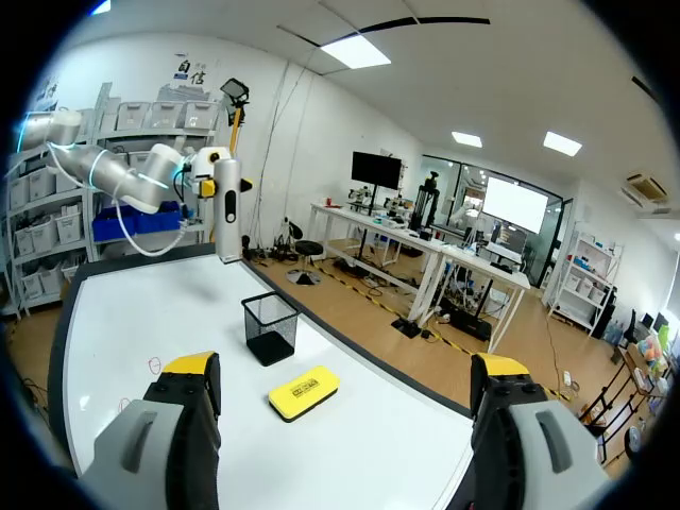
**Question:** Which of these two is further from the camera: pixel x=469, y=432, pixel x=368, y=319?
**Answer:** That would be pixel x=368, y=319.

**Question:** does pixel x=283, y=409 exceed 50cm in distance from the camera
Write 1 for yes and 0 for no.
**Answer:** 0

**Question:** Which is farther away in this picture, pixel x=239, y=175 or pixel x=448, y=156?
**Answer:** Pixel x=448, y=156 lies farther out.

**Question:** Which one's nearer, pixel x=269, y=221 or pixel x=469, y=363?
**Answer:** That would be pixel x=469, y=363.

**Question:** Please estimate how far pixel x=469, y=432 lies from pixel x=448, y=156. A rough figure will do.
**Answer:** It's about 606cm.

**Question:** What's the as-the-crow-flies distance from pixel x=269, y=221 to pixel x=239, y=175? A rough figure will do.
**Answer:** Roughly 251cm.

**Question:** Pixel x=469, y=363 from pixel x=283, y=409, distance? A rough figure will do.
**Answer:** Roughly 178cm in a straight line.

